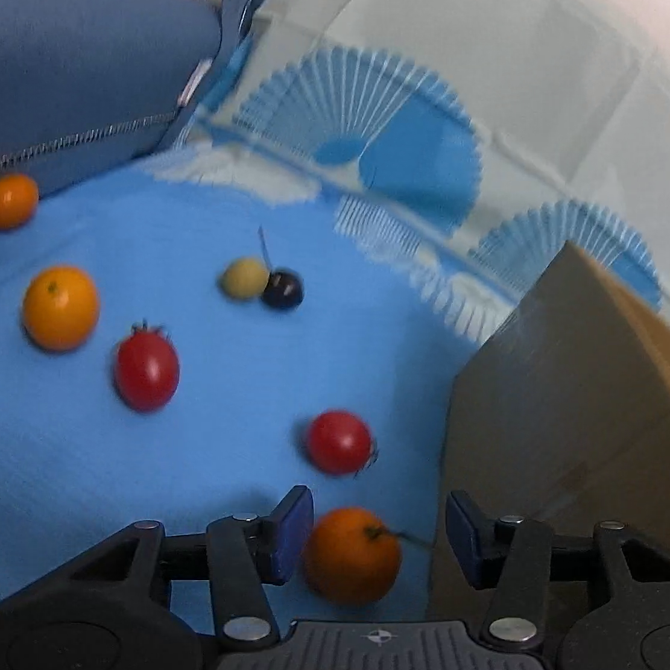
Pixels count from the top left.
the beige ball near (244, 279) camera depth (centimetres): 26
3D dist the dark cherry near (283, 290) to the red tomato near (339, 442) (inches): 5
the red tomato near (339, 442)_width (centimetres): 3
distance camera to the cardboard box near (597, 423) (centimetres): 15
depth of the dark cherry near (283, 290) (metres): 0.27
